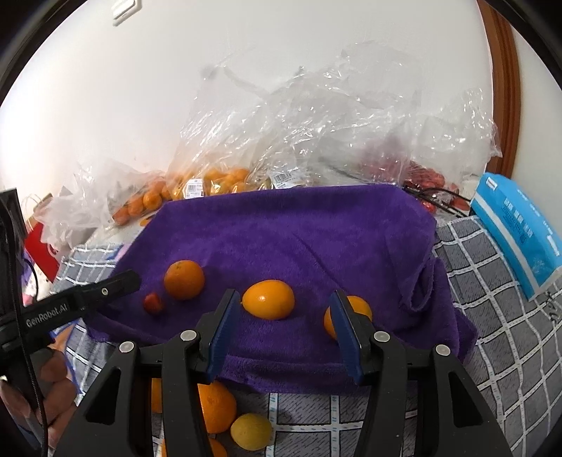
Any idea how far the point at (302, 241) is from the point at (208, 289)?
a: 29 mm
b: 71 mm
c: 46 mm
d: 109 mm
d
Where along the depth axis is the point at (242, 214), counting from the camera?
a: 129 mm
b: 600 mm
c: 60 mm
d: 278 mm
d
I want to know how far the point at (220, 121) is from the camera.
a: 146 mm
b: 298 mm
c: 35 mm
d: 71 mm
b
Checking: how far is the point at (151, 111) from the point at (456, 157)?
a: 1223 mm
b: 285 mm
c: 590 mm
c
